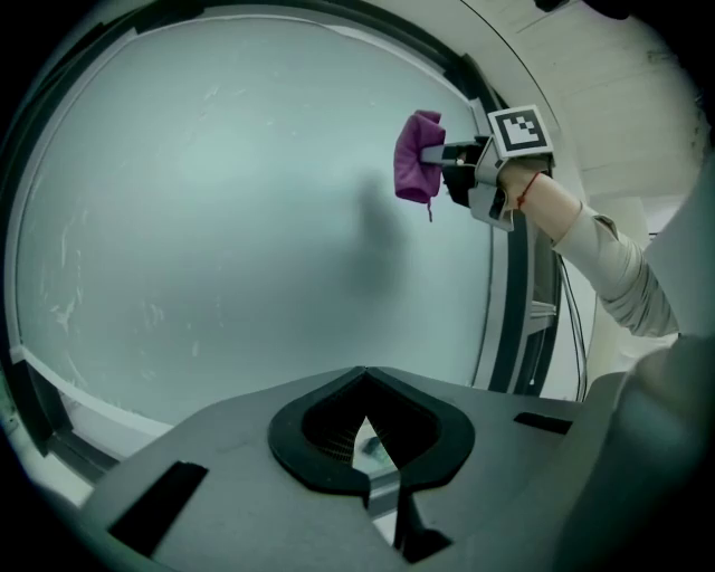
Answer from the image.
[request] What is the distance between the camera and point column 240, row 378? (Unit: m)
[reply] 0.213 metres from the camera.
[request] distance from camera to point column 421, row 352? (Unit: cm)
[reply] Approximately 34.8 centimetres.
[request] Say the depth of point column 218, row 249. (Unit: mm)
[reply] Depth: 199 millimetres.
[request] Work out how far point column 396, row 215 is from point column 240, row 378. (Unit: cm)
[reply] Around 39.4 centimetres, point to point.
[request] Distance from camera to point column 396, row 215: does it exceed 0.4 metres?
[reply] Nope.
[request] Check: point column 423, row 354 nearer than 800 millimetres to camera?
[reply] Yep.
